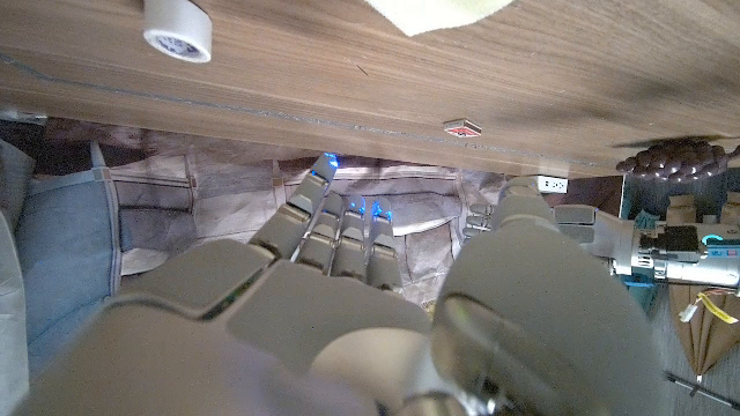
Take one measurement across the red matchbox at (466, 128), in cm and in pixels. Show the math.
Physical size: about 6.2 cm
Opposite edges: (443, 128), (481, 128)
Apparent size = 481 - 443 = 38 px
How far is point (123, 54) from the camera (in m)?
0.261
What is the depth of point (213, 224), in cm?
58.5
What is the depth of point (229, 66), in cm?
27.2
